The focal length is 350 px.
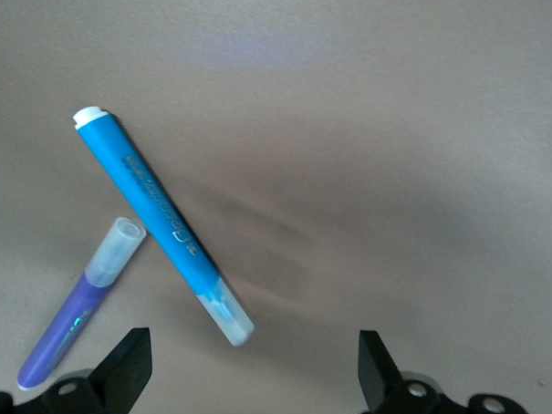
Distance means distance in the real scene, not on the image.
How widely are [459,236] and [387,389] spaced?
87mm

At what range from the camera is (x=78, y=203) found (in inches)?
6.76

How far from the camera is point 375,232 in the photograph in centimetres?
16.8

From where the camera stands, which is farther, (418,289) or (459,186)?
(418,289)

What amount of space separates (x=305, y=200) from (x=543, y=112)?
10.6 cm

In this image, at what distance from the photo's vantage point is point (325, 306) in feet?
0.605

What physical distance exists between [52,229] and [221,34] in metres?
0.126

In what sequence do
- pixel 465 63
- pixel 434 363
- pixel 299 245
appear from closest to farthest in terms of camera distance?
pixel 465 63, pixel 299 245, pixel 434 363

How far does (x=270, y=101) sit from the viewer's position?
0.149 meters

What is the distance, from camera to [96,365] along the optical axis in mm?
208

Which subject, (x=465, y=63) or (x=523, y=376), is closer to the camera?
(x=465, y=63)

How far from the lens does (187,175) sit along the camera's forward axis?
0.164 metres

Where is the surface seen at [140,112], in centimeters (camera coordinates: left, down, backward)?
(5.9, -4.1, -15.5)

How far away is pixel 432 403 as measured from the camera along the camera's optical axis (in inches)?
3.83

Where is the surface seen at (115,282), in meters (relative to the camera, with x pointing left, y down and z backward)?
(0.085, 0.040, -0.187)

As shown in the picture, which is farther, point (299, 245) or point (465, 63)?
point (299, 245)

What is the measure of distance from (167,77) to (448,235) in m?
0.146

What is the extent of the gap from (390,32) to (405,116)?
0.034 m

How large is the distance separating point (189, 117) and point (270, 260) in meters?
0.078

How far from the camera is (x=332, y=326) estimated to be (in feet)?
0.619

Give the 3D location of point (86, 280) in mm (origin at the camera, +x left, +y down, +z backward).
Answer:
(93, 36, -173)

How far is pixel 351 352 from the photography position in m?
0.194

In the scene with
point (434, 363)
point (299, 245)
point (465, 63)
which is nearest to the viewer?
point (465, 63)
